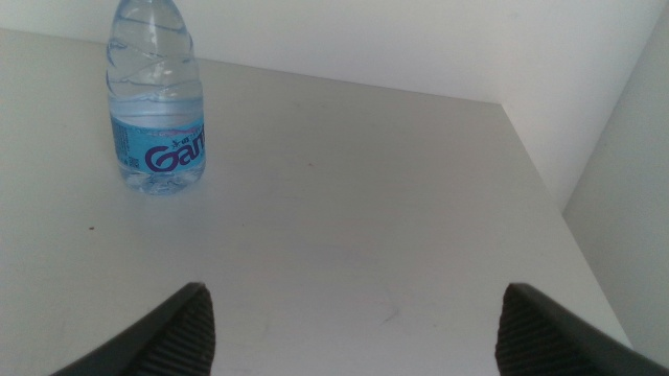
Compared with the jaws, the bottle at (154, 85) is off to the left.
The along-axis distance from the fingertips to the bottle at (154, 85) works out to 220 millimeters.
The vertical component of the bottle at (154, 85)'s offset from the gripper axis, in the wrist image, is 28 millimeters up.
